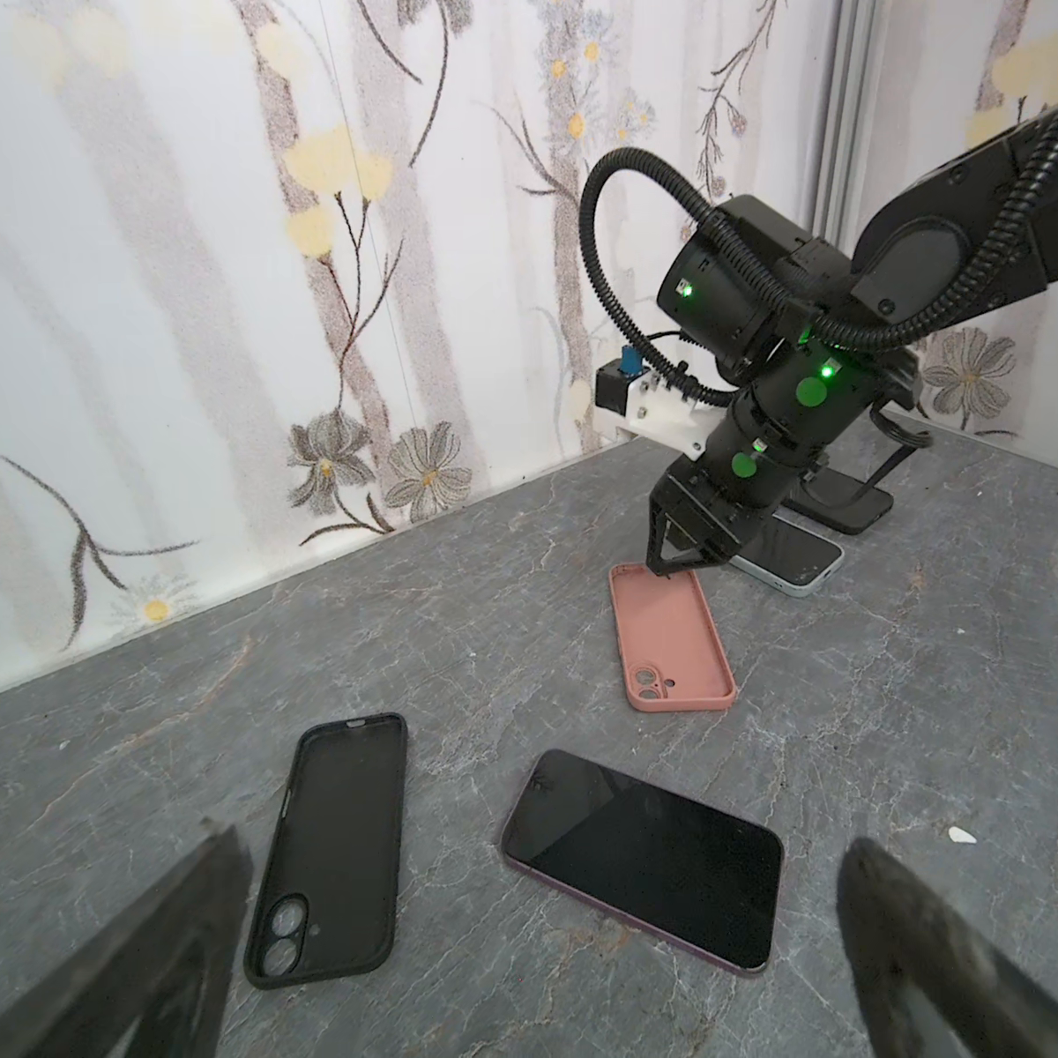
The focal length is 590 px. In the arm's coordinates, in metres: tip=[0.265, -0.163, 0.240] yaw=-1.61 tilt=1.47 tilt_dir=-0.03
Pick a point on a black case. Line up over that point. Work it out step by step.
Black case: pixel (343, 825)
Where the gripper would land: below the picture
Gap right in the picture ≈ -0.138 m
Gap up in the picture ≈ 0.160 m
Picture right, in the arm's axes = (cos(yaw), sin(yaw)) = (cos(-1.61), sin(-1.61)) = (-0.039, -0.999)
Picture up, in the arm's axes = (-sin(yaw), cos(yaw)) = (0.999, -0.039)
Move = gap right × picture right + gap up × picture up = -0.138 × (-0.039, -0.999) + 0.160 × (0.999, -0.039) = (0.165, 0.132) m
New position = tip + move = (0.265, -0.163) + (0.165, 0.132) = (0.430, -0.031) m
Distance to move = √(0.165² + 0.132²) = 0.211 m
Lined up already (within 0.02 m)? 0.211 ≥ 0.02, so no
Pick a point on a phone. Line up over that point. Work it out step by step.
Phone: pixel (645, 856)
Where the gripper would land: below the picture
Gap right in the picture ≈ 0.040 m
Gap up in the picture ≈ 0.129 m
Picture right, in the arm's axes = (cos(yaw), sin(yaw)) = (cos(-1.61), sin(-1.61)) = (-0.039, -0.999)
Picture up, in the arm's axes = (-sin(yaw), cos(yaw)) = (0.999, -0.039)
Move = gap right × picture right + gap up × picture up = 0.040 × (-0.039, -0.999) + 0.129 × (0.999, -0.039) = (0.127, -0.045) m
New position = tip + move = (0.265, -0.163) + (0.127, -0.045) = (0.392, -0.208) m
Distance to move = √(0.127² + (-0.045)²) = 0.135 m
Lined up already (within 0.02 m)? 0.135 ≥ 0.02, so no
